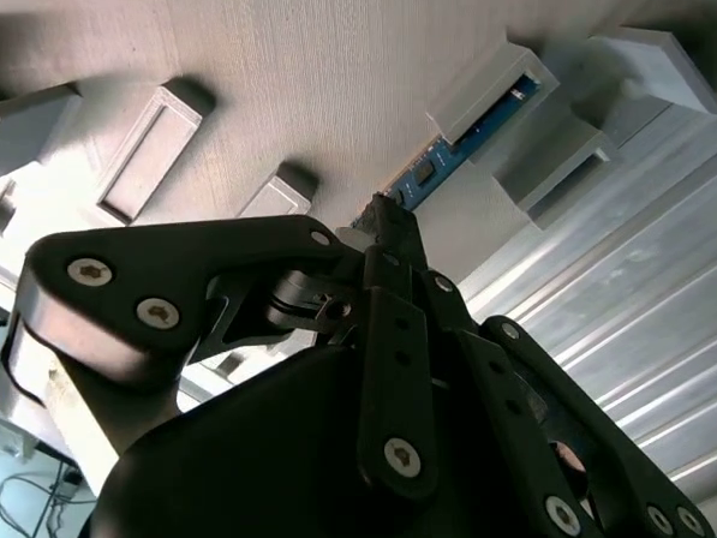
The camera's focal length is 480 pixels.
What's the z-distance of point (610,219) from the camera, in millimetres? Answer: Point (610,219) sits about 193mm away.
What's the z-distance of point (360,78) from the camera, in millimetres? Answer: Point (360,78) sits about 163mm away.
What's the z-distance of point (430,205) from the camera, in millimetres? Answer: Point (430,205) sits about 187mm away.
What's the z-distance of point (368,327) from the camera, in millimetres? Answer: Point (368,327) sits about 91mm away.
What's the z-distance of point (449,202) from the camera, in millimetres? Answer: Point (449,202) sits about 186mm away.
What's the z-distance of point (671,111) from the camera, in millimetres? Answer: Point (671,111) sits about 170mm away.
